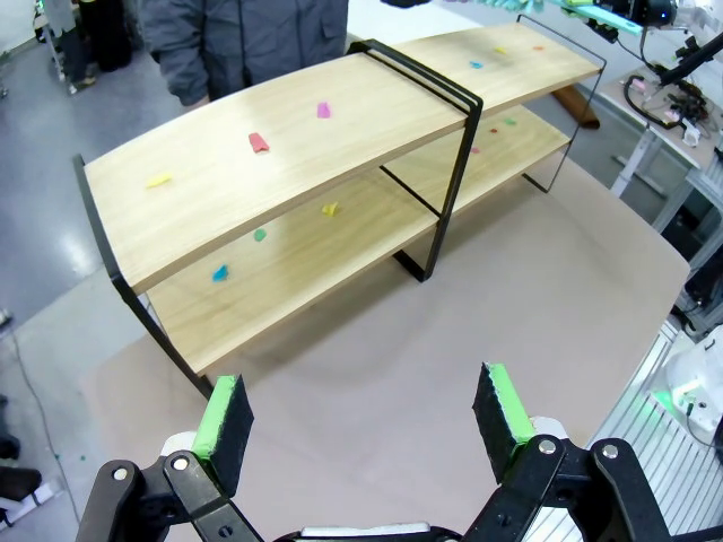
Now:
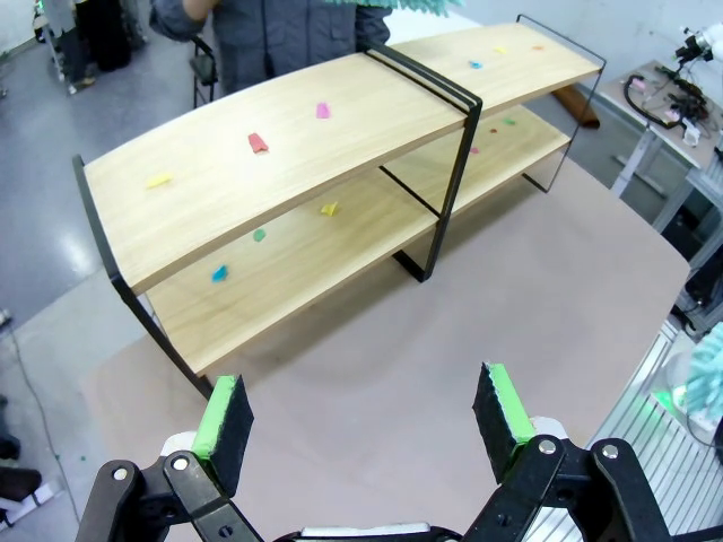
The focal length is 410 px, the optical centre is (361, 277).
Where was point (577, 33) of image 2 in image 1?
[577, 33]
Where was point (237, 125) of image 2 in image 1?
[238, 125]
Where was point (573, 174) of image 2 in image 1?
[573, 174]
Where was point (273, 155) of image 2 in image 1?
[274, 154]
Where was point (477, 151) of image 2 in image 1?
[477, 151]
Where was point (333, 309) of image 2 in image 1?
[334, 309]
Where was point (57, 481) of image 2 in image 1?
[56, 481]
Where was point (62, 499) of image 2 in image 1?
[62, 499]
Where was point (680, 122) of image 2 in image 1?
[680, 122]
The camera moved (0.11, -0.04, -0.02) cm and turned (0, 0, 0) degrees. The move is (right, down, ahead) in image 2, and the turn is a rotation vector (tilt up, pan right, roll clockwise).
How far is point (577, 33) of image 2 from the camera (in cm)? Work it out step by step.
Same point in image 1: (577, 33)
Lens distortion: too large to triangulate
Depth ≈ 258.5 cm
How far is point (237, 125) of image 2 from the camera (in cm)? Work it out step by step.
Same point in image 1: (238, 125)
Lens distortion: too large to triangulate
Depth ≈ 40.3 cm
